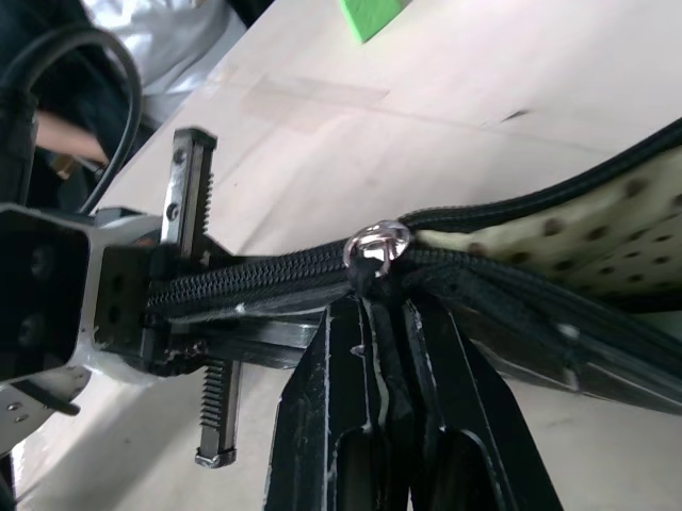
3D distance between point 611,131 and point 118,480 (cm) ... 34
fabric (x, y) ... 250,297
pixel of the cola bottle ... Not visible
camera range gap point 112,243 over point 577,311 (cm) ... 5
